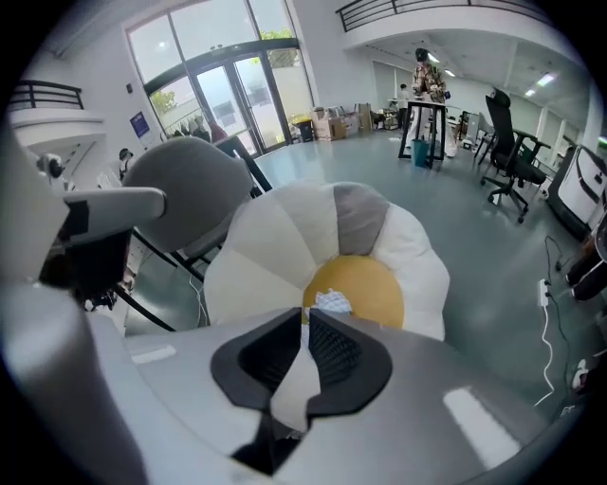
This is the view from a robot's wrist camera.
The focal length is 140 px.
Estimate depth: the surface at (275, 291). Tell me briefly.
Answer:
The camera is 426 mm from the surface at (275, 291).
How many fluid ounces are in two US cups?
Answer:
Two US cups hold 16 US fluid ounces.
In terms of depth, which comes first from the camera: the surface at (289, 153) or the seat at (275, 246)? Tell me briefly.
Answer:
The seat at (275, 246) is closest.
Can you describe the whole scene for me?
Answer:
A wide fisheye view from a robotic gripper shows a bright, spacious indoor area with a smooth grey-green floor and tall glass doors. A white, grey and yellow petal-shaped cushioned piece sits just ahead, with a grey chair to its left. Farther back are cardboard boxes, a tall black-legged table and a black office chair, with curved balconies above.
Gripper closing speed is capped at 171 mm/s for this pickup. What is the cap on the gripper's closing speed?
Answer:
The gripper's closing speed is capped at 171 mm/s.
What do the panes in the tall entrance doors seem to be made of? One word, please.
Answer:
Glass
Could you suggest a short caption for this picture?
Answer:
Gripper's view of a bright workspace
